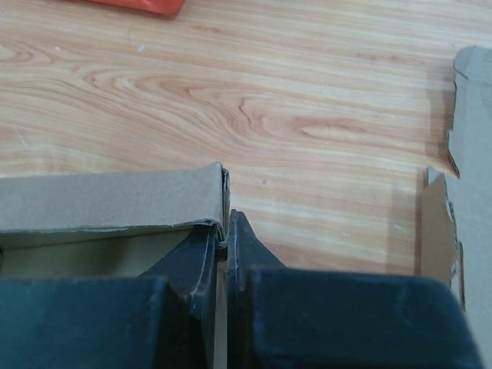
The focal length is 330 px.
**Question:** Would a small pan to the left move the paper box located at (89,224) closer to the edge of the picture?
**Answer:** No

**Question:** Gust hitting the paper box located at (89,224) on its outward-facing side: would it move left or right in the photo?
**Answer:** Right

